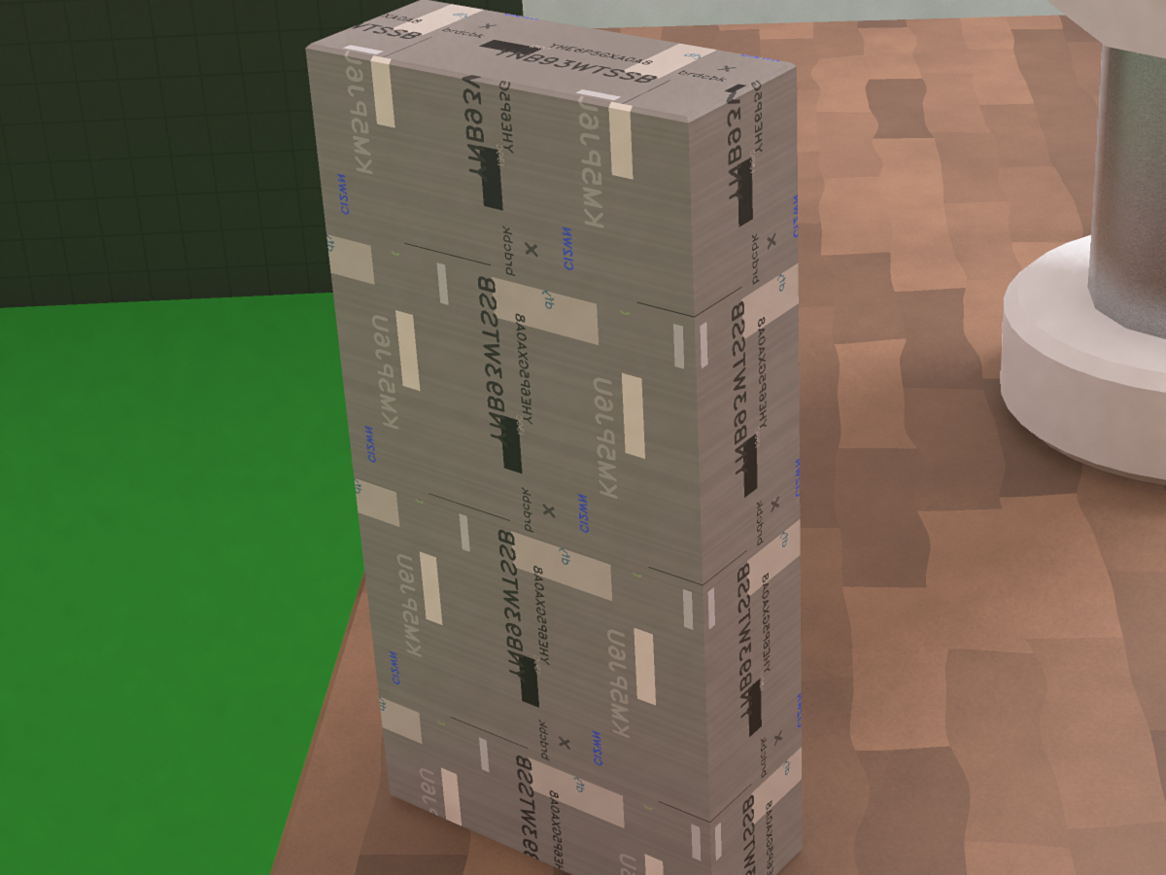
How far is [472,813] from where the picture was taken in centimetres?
49.5

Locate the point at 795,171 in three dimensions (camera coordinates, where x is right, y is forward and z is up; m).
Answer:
(0.040, 0.412, 0.050)

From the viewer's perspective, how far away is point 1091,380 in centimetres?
61.9

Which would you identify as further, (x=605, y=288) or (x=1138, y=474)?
(x=1138, y=474)

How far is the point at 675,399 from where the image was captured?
1.335 ft

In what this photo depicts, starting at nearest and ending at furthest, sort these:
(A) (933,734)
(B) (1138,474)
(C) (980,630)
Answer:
(A) (933,734)
(C) (980,630)
(B) (1138,474)

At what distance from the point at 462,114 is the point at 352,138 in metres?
0.031

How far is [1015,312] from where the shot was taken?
653 millimetres

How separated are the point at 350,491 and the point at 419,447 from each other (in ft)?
7.206

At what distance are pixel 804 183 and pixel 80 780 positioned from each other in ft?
4.864

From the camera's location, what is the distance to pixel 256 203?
3111mm

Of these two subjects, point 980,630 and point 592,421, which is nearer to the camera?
point 592,421

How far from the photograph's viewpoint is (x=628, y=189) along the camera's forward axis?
0.393 metres

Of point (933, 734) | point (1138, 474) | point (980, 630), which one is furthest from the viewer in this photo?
point (1138, 474)

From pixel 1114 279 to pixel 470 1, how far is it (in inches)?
95.35

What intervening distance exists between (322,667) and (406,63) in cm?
192.5

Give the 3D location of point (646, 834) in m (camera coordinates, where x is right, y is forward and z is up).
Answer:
(0.013, 0.462, -0.083)

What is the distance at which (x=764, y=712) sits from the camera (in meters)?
0.455

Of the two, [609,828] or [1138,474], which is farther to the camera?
[1138,474]

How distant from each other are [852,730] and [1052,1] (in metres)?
0.209

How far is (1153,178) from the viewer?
2.002 ft

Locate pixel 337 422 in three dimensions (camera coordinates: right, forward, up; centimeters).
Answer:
(-31.2, 280.3, 1.9)

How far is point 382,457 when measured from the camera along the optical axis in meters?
0.465
